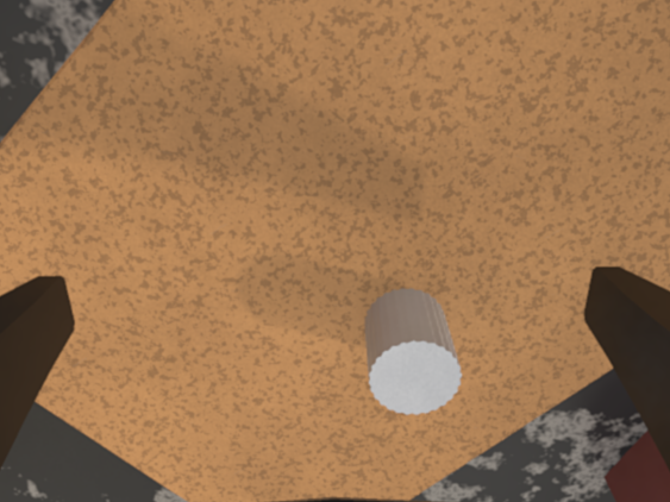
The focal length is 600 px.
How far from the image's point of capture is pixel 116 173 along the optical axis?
5.33 inches

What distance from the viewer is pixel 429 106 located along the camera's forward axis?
0.422 ft

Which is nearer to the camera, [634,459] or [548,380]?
[548,380]

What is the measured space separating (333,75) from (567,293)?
7.9 centimetres

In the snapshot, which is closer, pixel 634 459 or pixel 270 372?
pixel 270 372

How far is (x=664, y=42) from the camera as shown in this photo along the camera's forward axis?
0.402 feet

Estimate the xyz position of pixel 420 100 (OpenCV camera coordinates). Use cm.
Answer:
(1.8, -3.2, 12.8)

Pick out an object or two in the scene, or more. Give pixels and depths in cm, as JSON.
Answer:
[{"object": "box", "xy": [342, 192], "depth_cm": 13.7}, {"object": "cap", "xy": [411, 352], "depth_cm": 13.1}]

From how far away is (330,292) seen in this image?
150mm

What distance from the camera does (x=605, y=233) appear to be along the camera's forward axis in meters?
0.14

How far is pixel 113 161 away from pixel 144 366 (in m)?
0.06

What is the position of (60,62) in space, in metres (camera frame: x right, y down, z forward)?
(-0.069, -0.047, 0.148)

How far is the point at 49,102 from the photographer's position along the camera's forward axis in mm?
128

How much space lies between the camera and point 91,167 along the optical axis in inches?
5.30

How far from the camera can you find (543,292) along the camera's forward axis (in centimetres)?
15.0

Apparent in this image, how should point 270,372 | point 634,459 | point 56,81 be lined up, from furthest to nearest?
point 634,459, point 270,372, point 56,81

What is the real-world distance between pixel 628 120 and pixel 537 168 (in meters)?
0.02

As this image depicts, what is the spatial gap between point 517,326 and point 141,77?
0.11 metres
